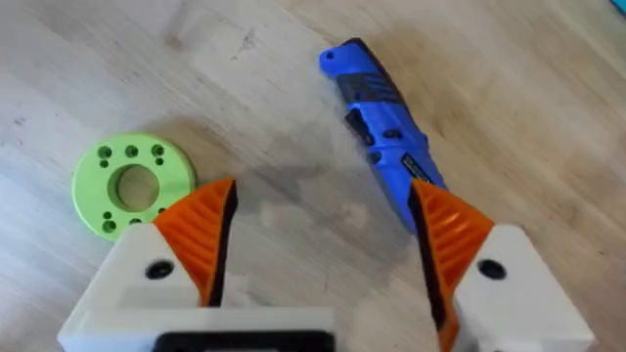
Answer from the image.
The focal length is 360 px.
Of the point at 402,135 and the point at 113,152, the point at 402,135 is higher.
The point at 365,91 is 4 centimeters above the tabletop.
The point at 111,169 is 2 centimeters above the tabletop.
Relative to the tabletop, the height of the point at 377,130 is 4 centimeters.
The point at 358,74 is 4 centimeters above the tabletop.
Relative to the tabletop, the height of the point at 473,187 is 0 centimeters.
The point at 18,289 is 0 centimeters above the tabletop.
